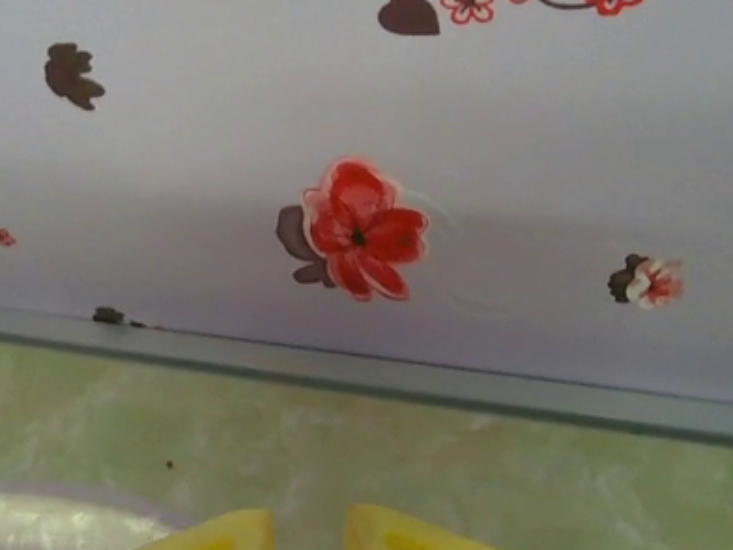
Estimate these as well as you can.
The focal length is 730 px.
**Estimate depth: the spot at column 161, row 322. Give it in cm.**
About 53.3 cm

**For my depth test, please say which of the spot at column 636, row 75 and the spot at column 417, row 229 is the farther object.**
The spot at column 417, row 229

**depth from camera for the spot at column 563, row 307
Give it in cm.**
About 43.4 cm

